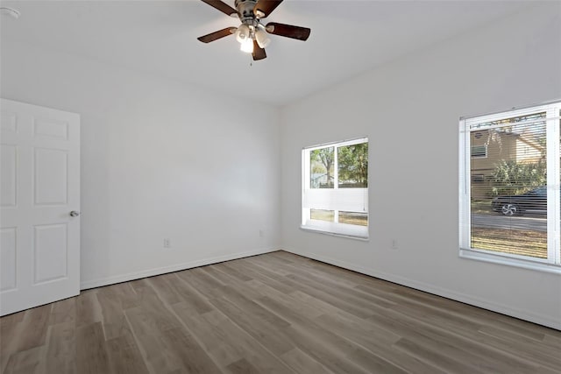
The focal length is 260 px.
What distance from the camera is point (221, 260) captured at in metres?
4.44

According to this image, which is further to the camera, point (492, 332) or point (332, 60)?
point (332, 60)

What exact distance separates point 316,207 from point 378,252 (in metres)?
1.42

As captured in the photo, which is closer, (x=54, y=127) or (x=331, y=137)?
(x=54, y=127)

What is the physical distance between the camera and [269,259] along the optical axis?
15.1ft

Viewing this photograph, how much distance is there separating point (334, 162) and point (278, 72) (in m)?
1.72

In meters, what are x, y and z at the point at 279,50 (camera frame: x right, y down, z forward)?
(-0.02, -1.64, 3.16)

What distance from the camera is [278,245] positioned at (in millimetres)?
5293

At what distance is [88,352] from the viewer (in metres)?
2.00

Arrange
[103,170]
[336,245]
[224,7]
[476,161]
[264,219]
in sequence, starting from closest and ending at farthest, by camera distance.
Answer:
[224,7] → [476,161] → [103,170] → [336,245] → [264,219]

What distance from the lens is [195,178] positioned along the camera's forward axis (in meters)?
4.21

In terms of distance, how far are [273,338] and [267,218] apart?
9.97ft

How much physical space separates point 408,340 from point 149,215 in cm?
346

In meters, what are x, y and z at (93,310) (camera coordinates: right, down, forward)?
(-1.93, 1.27, 2.70)

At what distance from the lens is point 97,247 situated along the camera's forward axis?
3.36 m

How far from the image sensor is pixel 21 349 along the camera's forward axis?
2.03m

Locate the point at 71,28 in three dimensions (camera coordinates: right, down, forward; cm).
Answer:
(-216, -164, 271)

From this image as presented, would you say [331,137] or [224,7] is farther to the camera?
[331,137]

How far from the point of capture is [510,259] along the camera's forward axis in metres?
2.60

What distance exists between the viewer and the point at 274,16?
2.56 metres

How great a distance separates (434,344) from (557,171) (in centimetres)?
189

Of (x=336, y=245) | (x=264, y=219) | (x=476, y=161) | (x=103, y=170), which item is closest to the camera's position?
(x=476, y=161)

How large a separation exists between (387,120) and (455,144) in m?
0.91
